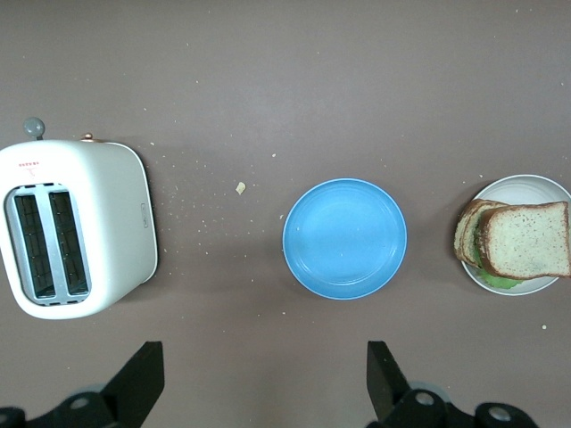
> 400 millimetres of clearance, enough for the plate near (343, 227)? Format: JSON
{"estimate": true}
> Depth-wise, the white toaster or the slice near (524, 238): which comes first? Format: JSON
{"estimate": "white toaster"}
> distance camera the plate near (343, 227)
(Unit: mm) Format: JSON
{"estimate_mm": 569}
